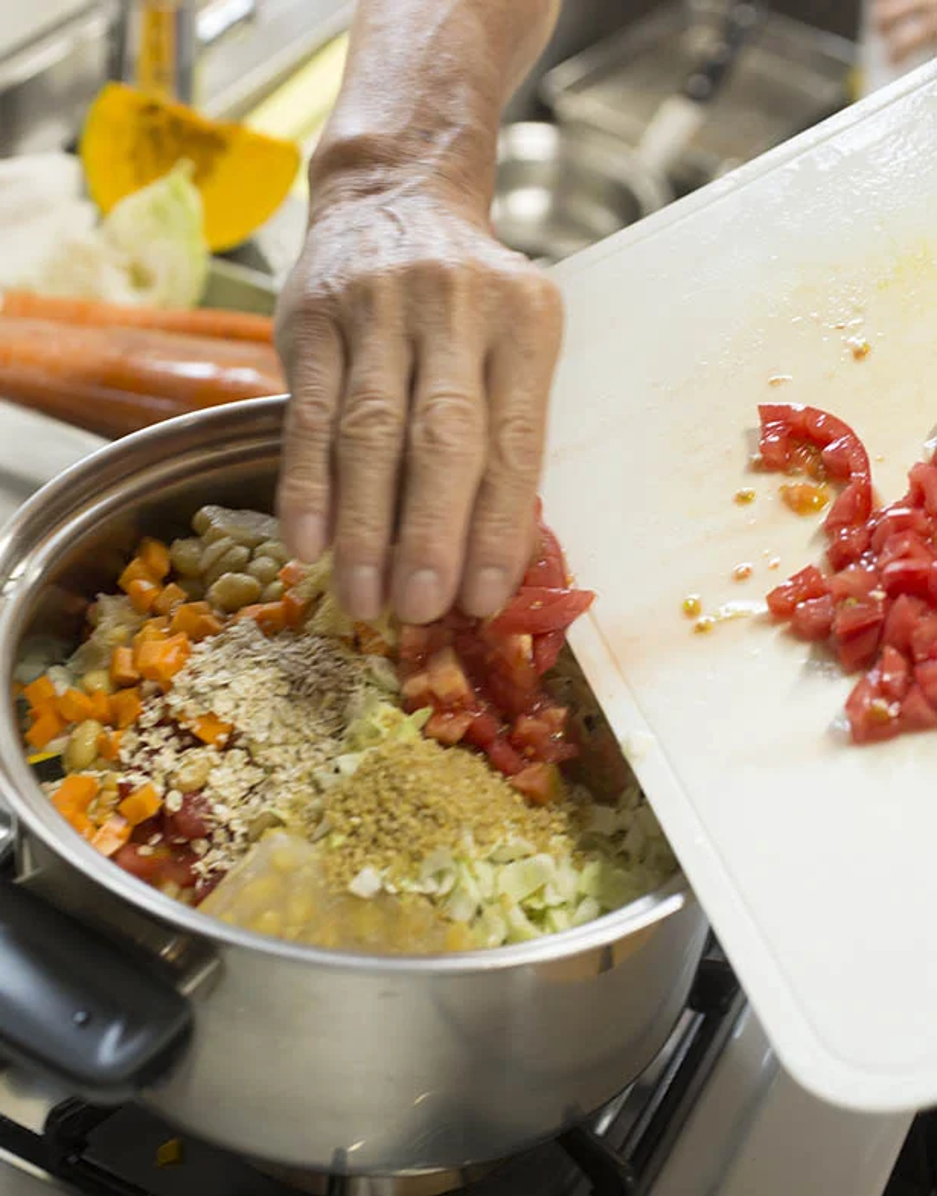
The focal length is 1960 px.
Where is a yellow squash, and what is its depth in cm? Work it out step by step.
Location: (174, 137)
Edge pixels: (84, 127), (287, 194)
Span in the image = √((287 − 84)² + (194 − 127)²) = 214 px
Actual span ≈ 13.4 cm
Depth = focal length × actual span / span in the image = 1960 × 13.4 / 214 = 122.7 cm
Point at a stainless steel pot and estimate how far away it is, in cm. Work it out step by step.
Location: (569, 189)
Edge pixels: (495, 191), (668, 186)
Span in the image = √((668 − 495)² + (191 − 186)²) = 173 px
Actual span ≈ 13.6 cm
Depth = focal length × actual span / span in the image = 1960 × 13.6 / 173 = 154.1 cm
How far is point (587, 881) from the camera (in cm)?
78.7
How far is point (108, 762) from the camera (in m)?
0.81
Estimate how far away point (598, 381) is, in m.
0.92
